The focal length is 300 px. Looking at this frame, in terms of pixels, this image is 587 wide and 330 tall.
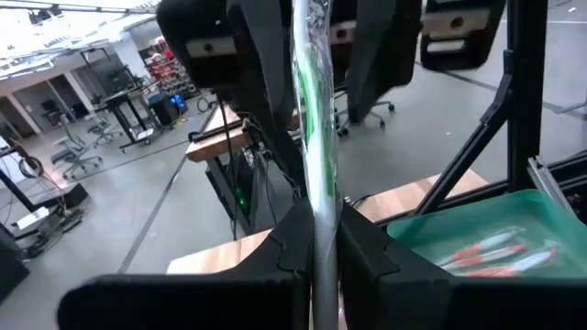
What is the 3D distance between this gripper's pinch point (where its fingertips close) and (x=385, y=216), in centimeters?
56.3

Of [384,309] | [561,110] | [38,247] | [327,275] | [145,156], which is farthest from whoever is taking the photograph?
[145,156]

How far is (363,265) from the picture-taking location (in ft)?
0.235

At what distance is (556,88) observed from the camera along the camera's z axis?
2.554 meters

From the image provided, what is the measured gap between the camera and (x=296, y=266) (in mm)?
62

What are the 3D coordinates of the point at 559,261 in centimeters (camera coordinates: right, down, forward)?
(37.5, 13.4, 41.9)

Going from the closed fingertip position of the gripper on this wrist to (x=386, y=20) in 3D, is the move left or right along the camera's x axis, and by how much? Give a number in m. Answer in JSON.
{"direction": "right", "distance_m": 0.034}

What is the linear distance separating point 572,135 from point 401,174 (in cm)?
117.9

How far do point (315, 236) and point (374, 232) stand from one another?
0.067 feet

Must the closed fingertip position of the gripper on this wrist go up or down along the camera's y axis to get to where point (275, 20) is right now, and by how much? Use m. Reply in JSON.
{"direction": "up", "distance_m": 0.093}

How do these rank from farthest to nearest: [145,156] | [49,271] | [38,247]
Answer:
[145,156] → [38,247] → [49,271]

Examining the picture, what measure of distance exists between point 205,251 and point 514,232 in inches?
25.83

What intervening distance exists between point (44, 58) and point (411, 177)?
5543mm

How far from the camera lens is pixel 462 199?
0.565 metres

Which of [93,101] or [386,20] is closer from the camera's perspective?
[386,20]

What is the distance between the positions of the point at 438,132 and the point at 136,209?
3234mm

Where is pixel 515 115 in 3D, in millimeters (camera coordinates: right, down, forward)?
(344, -81, 460)

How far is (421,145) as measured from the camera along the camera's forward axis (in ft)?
8.609

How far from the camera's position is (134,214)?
3.205 m

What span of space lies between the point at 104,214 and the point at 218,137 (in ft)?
8.931

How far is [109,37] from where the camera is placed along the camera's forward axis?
4725 millimetres

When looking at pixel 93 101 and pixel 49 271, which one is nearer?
pixel 49 271

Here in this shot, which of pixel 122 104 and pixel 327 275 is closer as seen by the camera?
pixel 327 275

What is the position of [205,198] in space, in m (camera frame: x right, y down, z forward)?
(-0.905, 0.307, 2.987)

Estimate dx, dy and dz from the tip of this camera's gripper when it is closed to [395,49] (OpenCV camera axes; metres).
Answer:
(0.044, -0.083, 0.049)

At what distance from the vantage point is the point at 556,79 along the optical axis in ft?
8.859

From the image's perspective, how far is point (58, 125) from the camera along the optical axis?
195.15 inches
